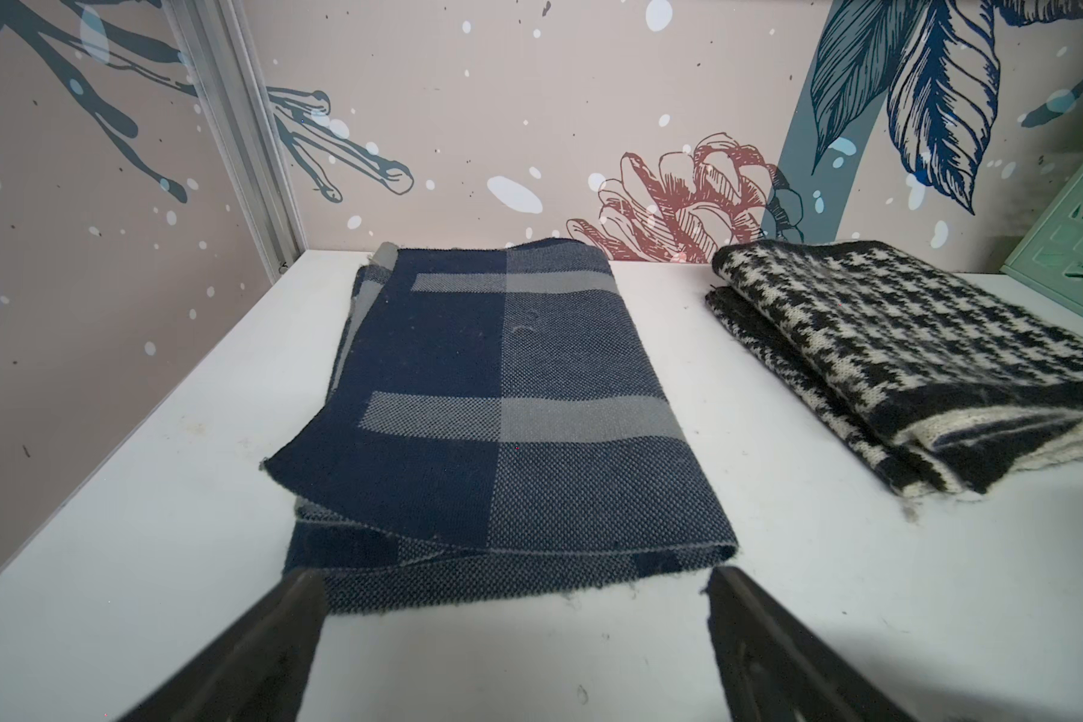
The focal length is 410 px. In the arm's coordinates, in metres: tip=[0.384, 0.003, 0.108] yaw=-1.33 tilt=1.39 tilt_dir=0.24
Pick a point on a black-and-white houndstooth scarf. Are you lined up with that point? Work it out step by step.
Black-and-white houndstooth scarf: at (958, 392)
Spot straight below the gripper: (514, 712)
Offset right in the image ≈ 0.235 m
Offset up in the image ≈ 0.112 m
Image right, in the arm's axes = (cos(yaw), sin(yaw)) = (cos(-1.33), sin(-1.33)) = (0.238, -0.971)
Image up, in the arm's axes = (-sin(yaw), cos(yaw)) = (0.971, 0.238)
Move = offset right * image right + offset up * image up = 0.235 * (0.238, -0.971) + 0.112 * (0.971, 0.238) = (0.165, -0.202) m
New position = tip + move = (0.384, 0.003) + (0.165, -0.202) = (0.549, -0.199) m
Distance to move = sqrt(0.165^2 + (-0.202)^2) = 0.261 m
Lined up (within 0.02 m)? 0.261 >= 0.02, so no
